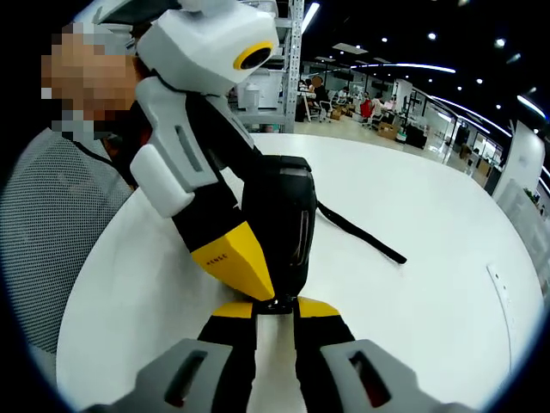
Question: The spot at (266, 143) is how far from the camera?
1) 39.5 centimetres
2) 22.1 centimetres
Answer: 1

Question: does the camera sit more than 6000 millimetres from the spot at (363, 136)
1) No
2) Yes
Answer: 1

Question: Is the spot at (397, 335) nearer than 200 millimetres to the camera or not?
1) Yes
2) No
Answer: 1

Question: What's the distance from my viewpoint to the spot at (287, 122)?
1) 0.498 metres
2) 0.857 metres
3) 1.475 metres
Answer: 2

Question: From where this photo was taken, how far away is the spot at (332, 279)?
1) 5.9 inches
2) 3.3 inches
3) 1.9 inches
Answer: 1

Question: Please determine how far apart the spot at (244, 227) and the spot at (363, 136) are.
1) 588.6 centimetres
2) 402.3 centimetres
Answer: 2

